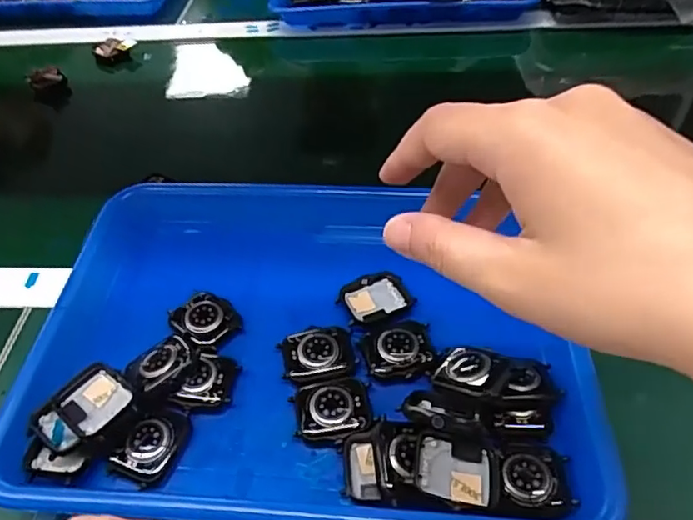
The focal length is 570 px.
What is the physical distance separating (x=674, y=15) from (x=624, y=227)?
653 millimetres

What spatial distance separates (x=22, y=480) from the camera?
0.29 meters

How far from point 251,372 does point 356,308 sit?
80 millimetres

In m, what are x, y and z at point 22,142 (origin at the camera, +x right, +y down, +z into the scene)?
(-0.798, -0.288, 1.359)

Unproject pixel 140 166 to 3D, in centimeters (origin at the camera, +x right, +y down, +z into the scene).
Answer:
(-60.6, -27.5, 163.6)

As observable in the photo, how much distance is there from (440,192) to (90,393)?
225 mm

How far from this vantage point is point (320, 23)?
28.01 inches

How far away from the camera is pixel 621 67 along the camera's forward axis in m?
0.72

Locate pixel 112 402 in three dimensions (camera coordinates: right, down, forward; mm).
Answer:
(-132, 80, 313)

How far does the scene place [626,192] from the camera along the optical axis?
0.15 metres

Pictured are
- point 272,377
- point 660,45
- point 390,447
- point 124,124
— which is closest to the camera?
point 390,447

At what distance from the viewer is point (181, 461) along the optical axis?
1.006ft

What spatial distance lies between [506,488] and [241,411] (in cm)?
14.8

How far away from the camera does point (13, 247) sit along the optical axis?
150.8 cm

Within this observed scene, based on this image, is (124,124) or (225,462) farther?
(124,124)

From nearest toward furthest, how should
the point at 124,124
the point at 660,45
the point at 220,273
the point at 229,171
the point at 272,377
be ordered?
the point at 272,377, the point at 220,273, the point at 660,45, the point at 124,124, the point at 229,171

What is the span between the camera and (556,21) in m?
0.69

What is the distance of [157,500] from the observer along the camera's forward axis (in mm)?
292

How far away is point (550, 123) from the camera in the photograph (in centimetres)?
16.2

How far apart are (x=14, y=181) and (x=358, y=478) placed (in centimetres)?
145.5

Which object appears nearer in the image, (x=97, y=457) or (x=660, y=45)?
(x=97, y=457)

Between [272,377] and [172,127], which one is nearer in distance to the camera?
[272,377]
